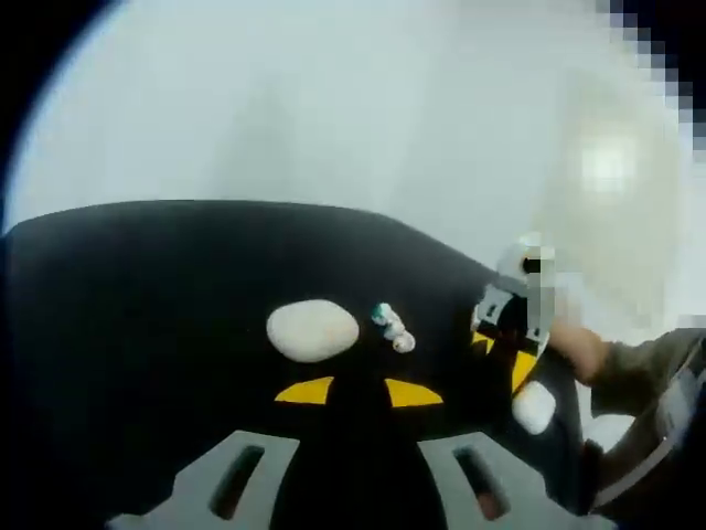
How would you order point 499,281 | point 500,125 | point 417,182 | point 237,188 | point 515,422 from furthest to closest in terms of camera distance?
1. point 417,182
2. point 500,125
3. point 237,188
4. point 499,281
5. point 515,422

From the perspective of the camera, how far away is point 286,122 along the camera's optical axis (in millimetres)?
419

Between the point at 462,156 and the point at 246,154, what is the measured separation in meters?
0.63

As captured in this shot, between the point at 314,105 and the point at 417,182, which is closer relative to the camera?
the point at 314,105

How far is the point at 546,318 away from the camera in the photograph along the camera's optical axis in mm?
181

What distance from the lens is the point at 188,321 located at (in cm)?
12.7

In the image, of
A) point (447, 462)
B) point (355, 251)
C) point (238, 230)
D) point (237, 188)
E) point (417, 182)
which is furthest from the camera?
point (417, 182)

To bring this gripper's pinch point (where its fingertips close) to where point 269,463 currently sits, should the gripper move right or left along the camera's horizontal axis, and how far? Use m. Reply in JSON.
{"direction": "left", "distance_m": 0.021}

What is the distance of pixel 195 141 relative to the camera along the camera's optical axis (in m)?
0.31

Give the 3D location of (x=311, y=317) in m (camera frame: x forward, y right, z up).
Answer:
(0.142, -0.030, -0.028)

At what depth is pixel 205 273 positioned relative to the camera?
0.18 meters

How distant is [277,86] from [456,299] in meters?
0.53

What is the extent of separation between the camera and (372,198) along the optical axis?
75.8 centimetres

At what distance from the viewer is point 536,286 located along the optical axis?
0.637 ft

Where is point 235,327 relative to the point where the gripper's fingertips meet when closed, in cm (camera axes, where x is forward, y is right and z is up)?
(1.9, -8.4, 1.2)

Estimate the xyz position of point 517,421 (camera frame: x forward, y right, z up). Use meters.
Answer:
(0.126, 0.126, -0.120)

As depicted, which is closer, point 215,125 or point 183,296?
point 183,296

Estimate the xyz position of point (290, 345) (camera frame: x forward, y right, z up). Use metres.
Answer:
(0.126, -0.040, -0.042)

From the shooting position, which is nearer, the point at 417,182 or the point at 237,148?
the point at 237,148

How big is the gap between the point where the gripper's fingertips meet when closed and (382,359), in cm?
4.7

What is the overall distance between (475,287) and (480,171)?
0.44 m

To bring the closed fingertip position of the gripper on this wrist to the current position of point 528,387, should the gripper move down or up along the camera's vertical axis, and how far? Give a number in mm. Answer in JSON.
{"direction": "down", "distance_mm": 51}

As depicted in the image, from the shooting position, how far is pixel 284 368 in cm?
12.9

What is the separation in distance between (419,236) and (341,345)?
1.989 feet

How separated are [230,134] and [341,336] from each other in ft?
1.48

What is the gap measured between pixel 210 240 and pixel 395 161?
667 mm

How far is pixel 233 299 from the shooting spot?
0.17m
